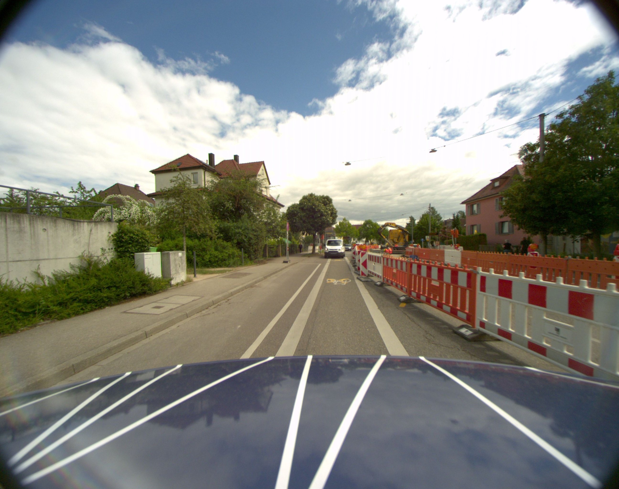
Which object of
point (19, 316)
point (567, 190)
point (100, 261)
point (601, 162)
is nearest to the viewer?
point (19, 316)

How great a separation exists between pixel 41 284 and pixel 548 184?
22563mm

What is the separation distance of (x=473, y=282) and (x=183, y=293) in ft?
33.9

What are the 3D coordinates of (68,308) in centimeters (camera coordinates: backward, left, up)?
(-441, 493, -125)

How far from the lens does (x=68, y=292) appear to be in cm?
454

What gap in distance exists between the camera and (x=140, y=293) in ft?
18.8

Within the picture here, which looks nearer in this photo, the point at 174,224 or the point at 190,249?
the point at 174,224

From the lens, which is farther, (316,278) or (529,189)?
(529,189)

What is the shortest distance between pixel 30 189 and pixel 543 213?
101 ft

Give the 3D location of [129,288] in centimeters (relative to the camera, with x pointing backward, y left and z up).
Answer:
(-534, 446, -102)

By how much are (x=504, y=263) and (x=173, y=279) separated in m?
12.6

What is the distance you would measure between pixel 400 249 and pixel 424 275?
1096 inches

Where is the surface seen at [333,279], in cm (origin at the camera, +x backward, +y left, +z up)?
(-956, -102, -141)

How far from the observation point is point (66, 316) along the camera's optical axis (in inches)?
169

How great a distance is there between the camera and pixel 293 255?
26.4 meters

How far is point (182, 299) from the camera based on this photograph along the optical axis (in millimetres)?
6293

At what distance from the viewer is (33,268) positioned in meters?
4.31

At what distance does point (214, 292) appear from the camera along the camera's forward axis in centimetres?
710

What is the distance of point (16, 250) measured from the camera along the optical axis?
4079 millimetres

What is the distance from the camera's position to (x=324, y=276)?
407 inches

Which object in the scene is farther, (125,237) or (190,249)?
(190,249)

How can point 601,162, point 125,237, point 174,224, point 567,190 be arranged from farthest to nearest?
1. point 601,162
2. point 567,190
3. point 174,224
4. point 125,237

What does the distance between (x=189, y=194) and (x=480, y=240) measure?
93.5 ft
